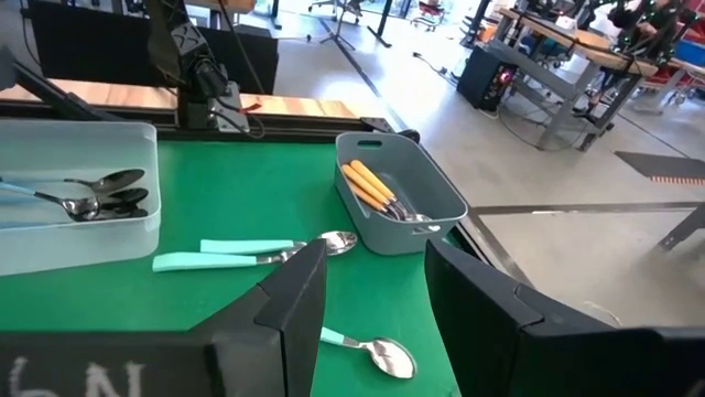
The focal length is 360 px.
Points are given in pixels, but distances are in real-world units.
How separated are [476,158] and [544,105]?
1209mm

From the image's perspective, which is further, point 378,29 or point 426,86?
point 378,29

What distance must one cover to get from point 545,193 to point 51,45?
2.741 meters

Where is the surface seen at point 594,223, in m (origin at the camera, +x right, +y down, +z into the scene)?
(1.601, 0.184, 2.328)

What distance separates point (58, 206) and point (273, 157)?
292 millimetres

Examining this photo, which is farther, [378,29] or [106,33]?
[378,29]

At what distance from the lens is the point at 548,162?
2.863 m

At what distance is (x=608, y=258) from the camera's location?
2067 millimetres

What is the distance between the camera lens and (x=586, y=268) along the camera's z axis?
1946mm

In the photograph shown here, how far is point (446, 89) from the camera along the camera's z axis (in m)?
3.598

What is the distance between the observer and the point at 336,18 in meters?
4.380

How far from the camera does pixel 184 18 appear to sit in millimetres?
475

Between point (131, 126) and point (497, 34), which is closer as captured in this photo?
point (131, 126)

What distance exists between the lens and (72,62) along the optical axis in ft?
4.080

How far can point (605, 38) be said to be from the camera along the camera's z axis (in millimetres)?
2867

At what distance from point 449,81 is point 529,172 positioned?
1600mm

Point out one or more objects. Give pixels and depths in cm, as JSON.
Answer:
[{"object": "orange-handled spoons", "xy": [375, 184], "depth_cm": 55.1}]

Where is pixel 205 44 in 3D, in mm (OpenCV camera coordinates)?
(-206, -214, 506)
